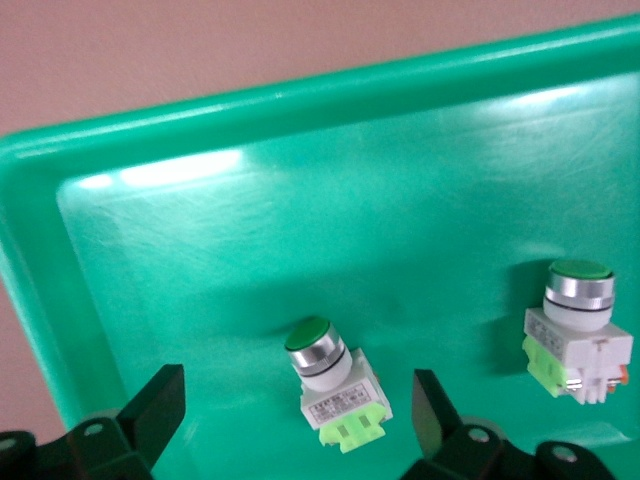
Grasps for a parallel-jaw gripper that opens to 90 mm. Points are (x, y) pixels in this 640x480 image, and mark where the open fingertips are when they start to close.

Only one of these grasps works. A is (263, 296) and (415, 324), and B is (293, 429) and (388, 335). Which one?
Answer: B

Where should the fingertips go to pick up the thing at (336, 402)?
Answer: [[285, 395], [384, 347]]

